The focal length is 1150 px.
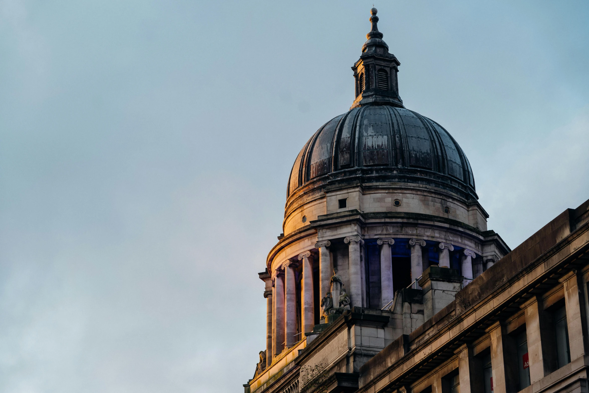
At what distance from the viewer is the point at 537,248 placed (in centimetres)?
3434

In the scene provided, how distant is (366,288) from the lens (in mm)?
78562

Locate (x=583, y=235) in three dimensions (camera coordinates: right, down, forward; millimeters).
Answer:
(7818, 1066, 31266)

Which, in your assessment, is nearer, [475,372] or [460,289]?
[475,372]

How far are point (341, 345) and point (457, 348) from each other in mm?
12065

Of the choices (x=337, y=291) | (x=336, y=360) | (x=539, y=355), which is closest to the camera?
(x=539, y=355)

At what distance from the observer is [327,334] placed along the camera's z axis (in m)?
51.4

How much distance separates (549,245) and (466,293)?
544 centimetres

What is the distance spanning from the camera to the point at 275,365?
6359cm

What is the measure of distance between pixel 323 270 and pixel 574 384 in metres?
47.6

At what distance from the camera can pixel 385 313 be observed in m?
50.8

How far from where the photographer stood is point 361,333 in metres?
49.3

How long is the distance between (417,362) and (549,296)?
7942 millimetres

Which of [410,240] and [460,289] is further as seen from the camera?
[410,240]

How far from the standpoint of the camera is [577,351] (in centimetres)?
3130

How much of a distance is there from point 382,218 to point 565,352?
154 feet

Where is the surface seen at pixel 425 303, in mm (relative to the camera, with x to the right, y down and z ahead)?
(5887, 4770, 51688)

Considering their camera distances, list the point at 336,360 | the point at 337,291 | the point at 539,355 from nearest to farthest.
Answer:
the point at 539,355 < the point at 336,360 < the point at 337,291

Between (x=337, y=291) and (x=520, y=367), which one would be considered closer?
(x=520, y=367)

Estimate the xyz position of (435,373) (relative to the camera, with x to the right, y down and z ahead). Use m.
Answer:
(4.85, 6.08, 39.72)

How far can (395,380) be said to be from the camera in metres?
41.6

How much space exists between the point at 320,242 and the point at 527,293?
46059mm

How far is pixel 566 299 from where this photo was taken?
106ft
